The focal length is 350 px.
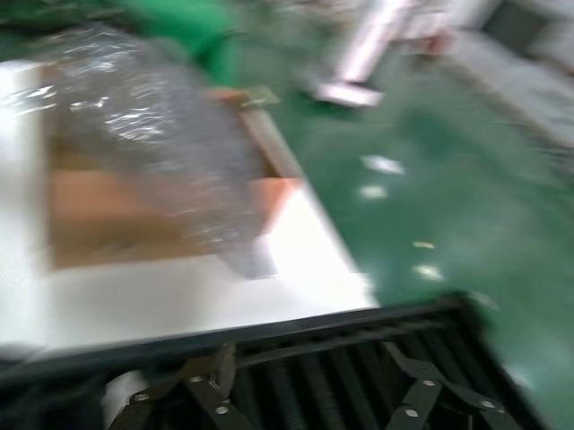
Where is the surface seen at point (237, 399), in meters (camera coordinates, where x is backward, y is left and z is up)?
(-0.311, 0.046, -0.162)

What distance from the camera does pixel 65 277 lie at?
17.34 inches

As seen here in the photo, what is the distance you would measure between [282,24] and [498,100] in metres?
3.930

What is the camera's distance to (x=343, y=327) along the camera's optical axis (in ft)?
1.278

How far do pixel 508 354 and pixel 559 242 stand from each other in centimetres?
208.6

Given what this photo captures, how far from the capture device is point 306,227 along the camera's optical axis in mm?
714

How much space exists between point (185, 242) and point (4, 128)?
37.0 cm

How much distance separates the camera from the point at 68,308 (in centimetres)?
41.6

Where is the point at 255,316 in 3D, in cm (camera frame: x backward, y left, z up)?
(-51.4, 4.9, -14.6)

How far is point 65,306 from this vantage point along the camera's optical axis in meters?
0.416

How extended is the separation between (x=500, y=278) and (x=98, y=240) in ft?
8.470

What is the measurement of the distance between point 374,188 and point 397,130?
134.2 centimetres

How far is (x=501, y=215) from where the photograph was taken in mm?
3130

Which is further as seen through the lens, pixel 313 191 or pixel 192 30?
pixel 313 191

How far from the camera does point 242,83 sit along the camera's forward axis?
2831 mm

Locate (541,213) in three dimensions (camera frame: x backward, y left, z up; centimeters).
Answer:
(-362.9, -263.4, 3.8)

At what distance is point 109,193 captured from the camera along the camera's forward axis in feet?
1.255

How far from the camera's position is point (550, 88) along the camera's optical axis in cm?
545.7

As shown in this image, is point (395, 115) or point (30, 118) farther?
point (395, 115)

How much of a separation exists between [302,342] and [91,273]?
0.960ft

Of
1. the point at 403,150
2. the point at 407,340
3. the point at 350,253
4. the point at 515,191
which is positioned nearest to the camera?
the point at 407,340

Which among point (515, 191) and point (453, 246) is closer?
point (453, 246)

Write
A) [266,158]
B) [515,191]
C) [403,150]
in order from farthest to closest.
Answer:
[515,191]
[403,150]
[266,158]
